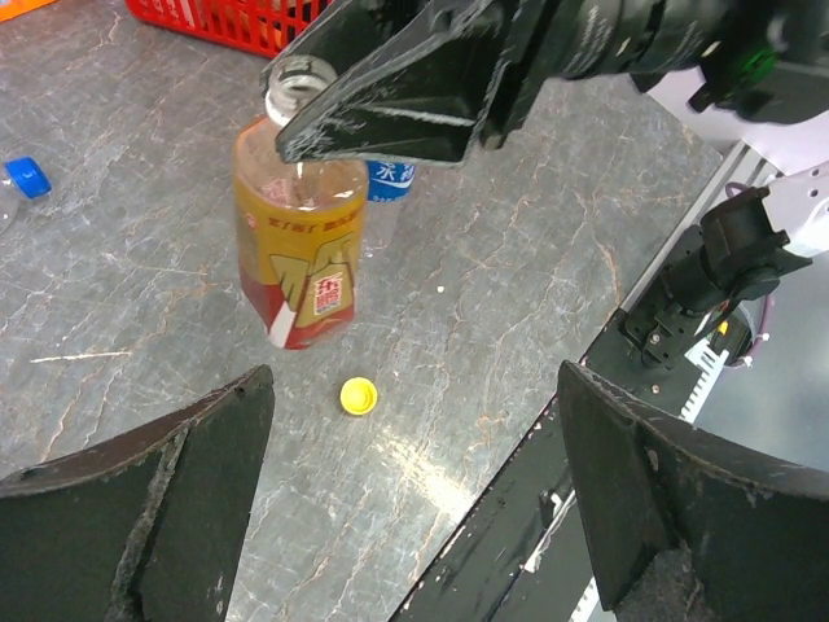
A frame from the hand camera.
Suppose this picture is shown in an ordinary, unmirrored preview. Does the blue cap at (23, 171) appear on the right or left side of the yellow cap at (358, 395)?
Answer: left
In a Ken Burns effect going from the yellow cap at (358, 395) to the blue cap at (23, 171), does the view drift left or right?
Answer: left
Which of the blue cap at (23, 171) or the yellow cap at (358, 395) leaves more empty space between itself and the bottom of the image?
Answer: the blue cap
